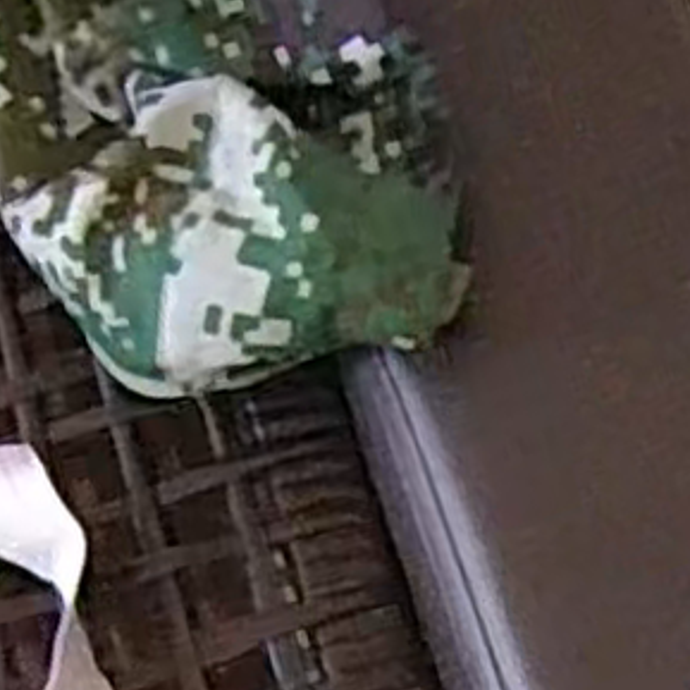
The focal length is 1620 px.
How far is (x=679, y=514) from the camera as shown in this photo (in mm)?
467

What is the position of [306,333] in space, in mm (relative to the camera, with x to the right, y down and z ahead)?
(-11, -3, 467)

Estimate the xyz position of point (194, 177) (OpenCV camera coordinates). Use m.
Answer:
(-0.045, -0.049, 0.487)

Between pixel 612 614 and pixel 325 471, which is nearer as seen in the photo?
pixel 612 614

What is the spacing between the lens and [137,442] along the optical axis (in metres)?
0.536

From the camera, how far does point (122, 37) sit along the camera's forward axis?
50.5cm

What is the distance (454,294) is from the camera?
1.538ft

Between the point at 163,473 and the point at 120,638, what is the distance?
0.056 m

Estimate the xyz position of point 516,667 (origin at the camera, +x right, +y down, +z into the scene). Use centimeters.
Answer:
(4.8, 9.1, 45.1)

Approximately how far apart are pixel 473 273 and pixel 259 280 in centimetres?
6.9

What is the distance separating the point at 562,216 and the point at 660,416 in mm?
68

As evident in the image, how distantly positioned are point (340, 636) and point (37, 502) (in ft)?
0.338

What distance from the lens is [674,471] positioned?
0.472 metres

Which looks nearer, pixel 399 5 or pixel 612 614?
pixel 612 614

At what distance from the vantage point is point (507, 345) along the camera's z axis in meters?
0.488

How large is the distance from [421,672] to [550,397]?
94 mm

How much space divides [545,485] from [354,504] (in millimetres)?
72

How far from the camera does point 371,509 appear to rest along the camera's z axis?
0.517 metres

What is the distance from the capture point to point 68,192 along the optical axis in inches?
19.57

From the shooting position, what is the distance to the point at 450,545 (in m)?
0.471

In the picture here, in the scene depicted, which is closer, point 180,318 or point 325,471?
point 180,318
